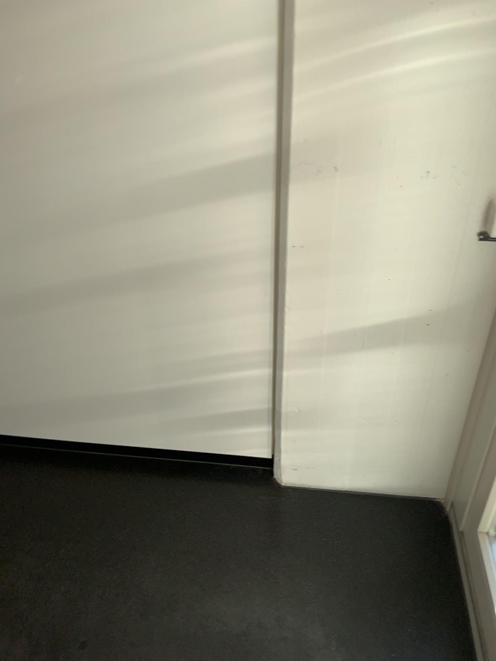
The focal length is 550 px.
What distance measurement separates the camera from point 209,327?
61.8 inches

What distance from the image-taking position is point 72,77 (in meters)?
1.24

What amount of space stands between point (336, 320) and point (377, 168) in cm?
41

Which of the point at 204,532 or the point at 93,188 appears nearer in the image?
the point at 93,188

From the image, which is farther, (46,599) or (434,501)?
(434,501)

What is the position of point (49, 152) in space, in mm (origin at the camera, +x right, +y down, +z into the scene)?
(-489, -431, 1341)

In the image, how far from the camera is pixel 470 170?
46.9 inches

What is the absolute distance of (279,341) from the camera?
153 cm

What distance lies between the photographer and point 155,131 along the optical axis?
1.28 metres

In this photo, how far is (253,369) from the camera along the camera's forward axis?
1.63 meters

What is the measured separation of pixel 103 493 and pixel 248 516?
0.49 meters

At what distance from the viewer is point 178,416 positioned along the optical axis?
177cm

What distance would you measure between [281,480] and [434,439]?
505mm

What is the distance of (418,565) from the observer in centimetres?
157

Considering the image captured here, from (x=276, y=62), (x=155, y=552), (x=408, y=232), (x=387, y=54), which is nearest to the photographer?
(x=387, y=54)

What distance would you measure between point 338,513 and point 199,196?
106 centimetres

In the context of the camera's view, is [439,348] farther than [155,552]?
No

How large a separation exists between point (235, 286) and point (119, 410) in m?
0.63

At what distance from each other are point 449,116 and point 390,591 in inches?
47.9

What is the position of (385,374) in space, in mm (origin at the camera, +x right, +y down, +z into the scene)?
(376, 127, 1516)

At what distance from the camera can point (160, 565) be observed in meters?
1.58

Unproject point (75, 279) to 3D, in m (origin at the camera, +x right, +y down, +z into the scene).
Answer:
(-0.49, -0.14, 1.53)

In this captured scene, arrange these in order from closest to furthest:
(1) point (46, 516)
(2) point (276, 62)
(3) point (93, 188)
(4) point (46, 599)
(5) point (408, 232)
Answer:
(2) point (276, 62), (5) point (408, 232), (3) point (93, 188), (4) point (46, 599), (1) point (46, 516)
